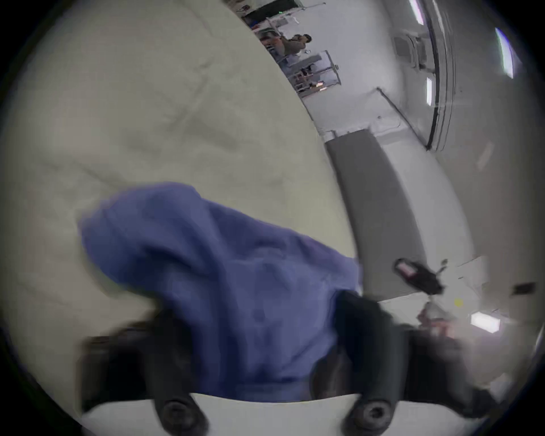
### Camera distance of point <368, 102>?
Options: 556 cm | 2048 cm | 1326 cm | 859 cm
556 cm

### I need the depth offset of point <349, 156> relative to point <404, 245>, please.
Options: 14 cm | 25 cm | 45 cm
45 cm

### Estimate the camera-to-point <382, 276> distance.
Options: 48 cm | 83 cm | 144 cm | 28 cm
83 cm

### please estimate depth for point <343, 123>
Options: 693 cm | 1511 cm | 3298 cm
693 cm

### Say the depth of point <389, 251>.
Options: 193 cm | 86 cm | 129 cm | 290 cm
86 cm

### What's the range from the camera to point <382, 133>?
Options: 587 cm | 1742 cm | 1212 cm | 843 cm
587 cm

